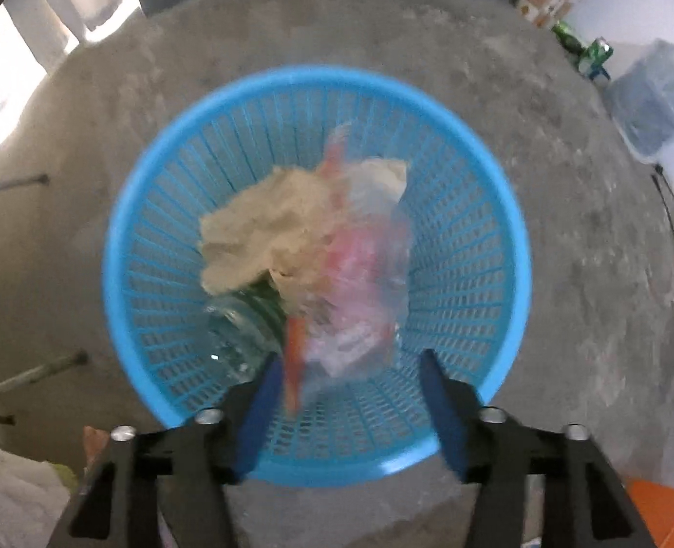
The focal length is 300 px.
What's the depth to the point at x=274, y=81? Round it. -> 17 centimeters
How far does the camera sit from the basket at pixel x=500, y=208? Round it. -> 19 centimeters
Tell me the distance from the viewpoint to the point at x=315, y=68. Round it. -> 17 centimeters
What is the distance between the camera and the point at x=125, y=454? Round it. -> 5 centimeters
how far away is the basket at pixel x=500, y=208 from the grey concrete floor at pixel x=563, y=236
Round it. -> 38 centimeters
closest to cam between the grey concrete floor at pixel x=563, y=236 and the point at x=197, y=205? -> the point at x=197, y=205
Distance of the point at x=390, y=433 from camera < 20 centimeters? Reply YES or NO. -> YES
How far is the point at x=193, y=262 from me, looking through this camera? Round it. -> 20 centimeters
